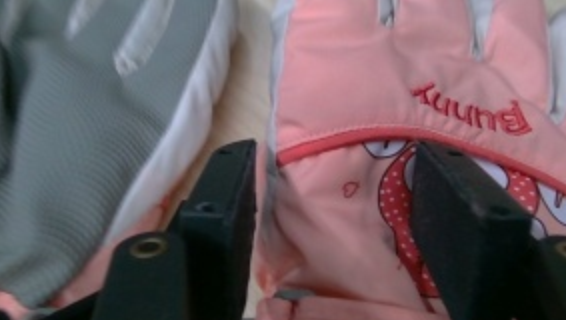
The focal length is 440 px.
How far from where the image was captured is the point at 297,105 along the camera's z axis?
11.7cm

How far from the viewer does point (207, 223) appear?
0.07 m

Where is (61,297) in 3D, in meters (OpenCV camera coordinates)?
(-0.067, 0.041, 0.133)

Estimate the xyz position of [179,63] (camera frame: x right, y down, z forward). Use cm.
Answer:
(-3.6, -3.4, 15.0)

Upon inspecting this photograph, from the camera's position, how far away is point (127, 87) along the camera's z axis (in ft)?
0.50

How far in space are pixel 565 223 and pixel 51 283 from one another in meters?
0.14

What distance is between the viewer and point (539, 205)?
0.347 feet

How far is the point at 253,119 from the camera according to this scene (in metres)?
0.16

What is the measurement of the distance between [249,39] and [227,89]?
2.4 centimetres

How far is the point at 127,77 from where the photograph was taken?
6.09 inches

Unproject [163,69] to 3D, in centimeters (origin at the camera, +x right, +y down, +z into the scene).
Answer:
(-4.2, -3.2, 15.1)

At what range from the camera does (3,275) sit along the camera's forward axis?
0.431ft

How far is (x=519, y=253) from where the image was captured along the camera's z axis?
0.225ft

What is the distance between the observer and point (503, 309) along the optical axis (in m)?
0.07
